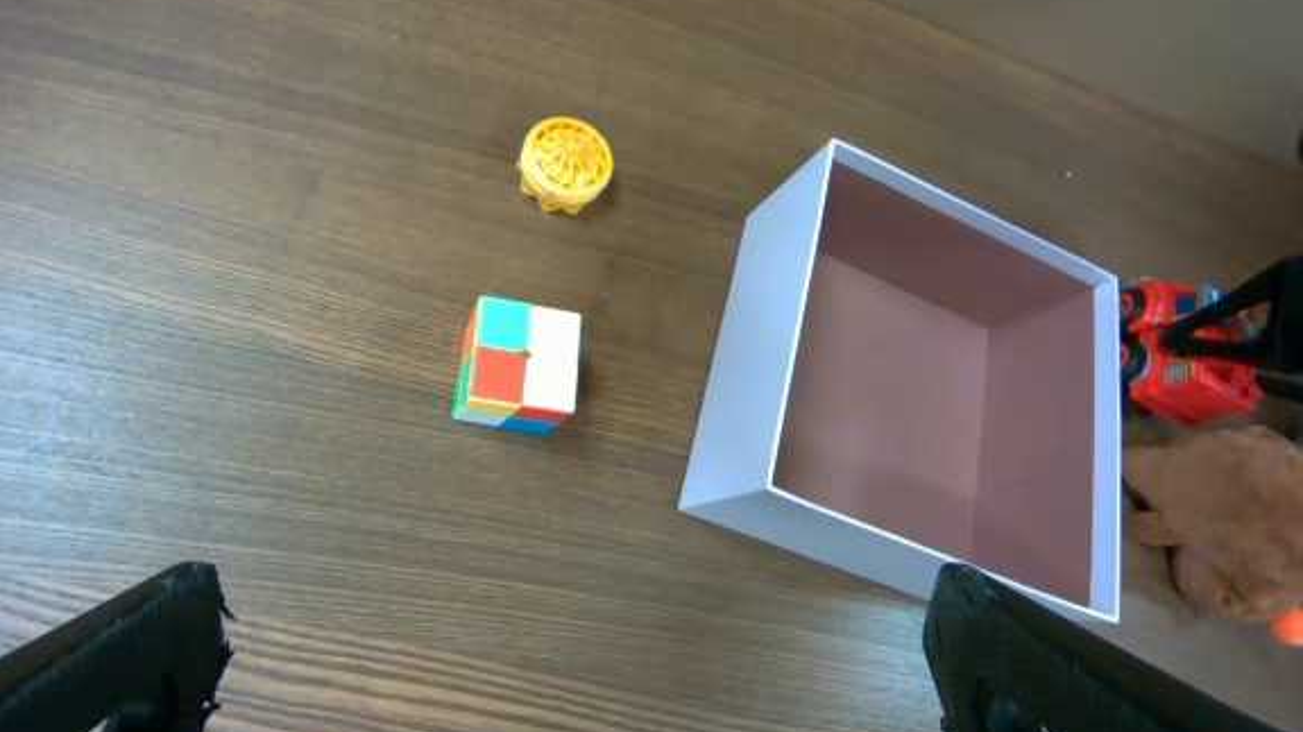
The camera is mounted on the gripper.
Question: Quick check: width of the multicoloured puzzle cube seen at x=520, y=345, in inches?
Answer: 2.1 inches

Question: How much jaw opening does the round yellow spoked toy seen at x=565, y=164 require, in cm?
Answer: 5.4 centimeters

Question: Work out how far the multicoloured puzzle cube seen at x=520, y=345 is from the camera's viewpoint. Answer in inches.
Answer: 13.3 inches

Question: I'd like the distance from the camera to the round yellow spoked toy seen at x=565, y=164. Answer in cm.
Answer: 40.7 centimeters

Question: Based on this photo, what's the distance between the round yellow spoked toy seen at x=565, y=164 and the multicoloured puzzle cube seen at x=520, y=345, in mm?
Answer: 123 millimeters

